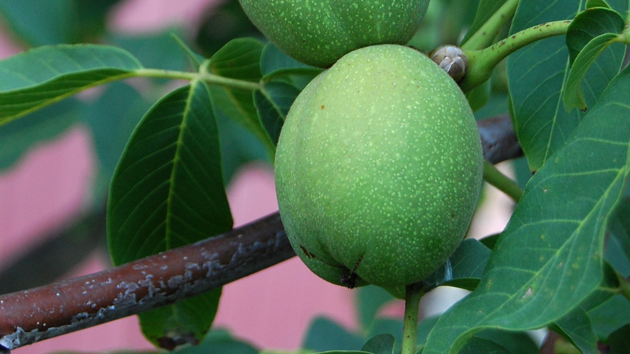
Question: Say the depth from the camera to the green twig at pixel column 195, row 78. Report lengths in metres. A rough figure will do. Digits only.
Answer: 0.28

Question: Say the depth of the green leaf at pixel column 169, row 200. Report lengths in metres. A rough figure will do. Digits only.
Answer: 0.28

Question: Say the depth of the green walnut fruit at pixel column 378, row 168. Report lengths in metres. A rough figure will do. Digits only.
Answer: 0.23

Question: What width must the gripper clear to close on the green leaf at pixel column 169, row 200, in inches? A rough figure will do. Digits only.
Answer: 1

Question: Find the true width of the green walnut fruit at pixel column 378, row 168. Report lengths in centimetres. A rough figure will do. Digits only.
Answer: 4

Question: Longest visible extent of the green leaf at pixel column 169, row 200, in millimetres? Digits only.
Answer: 63

